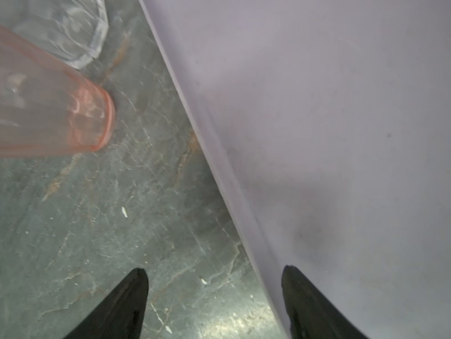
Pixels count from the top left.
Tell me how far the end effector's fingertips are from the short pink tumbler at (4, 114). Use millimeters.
142

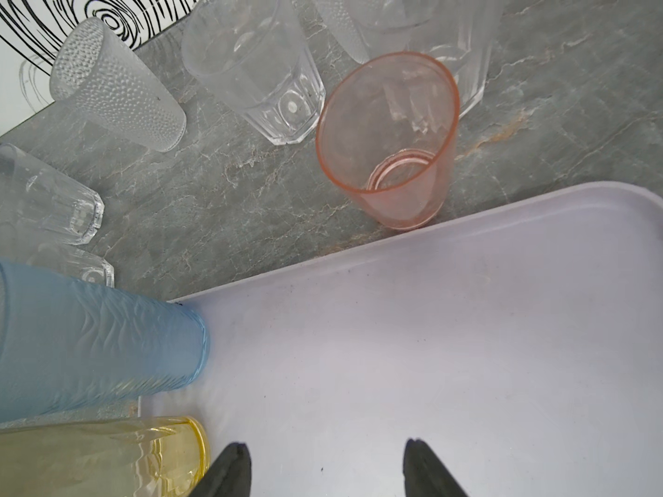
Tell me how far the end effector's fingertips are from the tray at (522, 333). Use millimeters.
145

